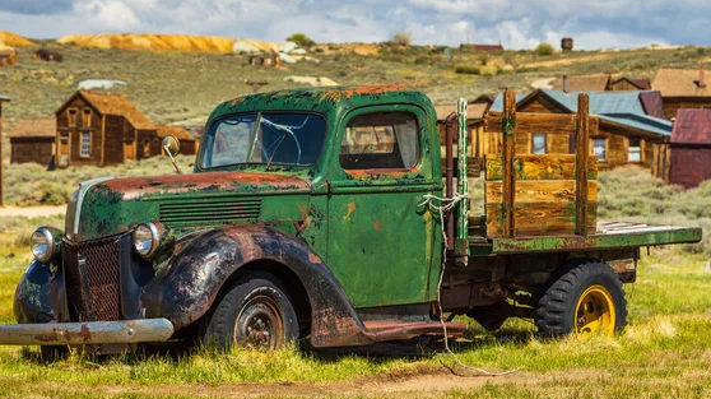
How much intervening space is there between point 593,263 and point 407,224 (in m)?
2.24

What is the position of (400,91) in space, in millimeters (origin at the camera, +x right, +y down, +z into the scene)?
(380, -910, 10056)

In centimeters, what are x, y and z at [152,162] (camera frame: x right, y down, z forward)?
(-1118, -203, 6587)

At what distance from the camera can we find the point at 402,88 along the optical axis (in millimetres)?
10087

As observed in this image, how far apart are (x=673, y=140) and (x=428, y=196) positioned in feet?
127

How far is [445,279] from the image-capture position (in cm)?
1053

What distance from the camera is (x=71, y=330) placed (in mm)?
8435

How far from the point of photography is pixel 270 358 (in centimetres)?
871

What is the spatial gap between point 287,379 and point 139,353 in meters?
1.19

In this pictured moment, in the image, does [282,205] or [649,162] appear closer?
[282,205]

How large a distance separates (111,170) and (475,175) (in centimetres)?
5551

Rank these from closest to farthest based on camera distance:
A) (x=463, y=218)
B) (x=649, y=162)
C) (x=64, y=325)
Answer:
(x=64, y=325) < (x=463, y=218) < (x=649, y=162)

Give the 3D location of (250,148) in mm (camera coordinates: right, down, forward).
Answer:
(-872, -423, 9935)

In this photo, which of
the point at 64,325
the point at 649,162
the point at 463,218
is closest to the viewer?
the point at 64,325

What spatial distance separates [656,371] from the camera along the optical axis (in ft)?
30.7

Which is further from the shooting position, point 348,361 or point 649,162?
point 649,162

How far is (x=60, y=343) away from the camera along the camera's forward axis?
8.54 metres

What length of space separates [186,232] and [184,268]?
0.50 meters

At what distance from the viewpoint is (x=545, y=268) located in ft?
37.0

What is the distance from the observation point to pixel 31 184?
52.9 meters

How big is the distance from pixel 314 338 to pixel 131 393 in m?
1.66

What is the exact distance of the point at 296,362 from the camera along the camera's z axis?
28.7ft

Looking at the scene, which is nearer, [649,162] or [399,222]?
[399,222]
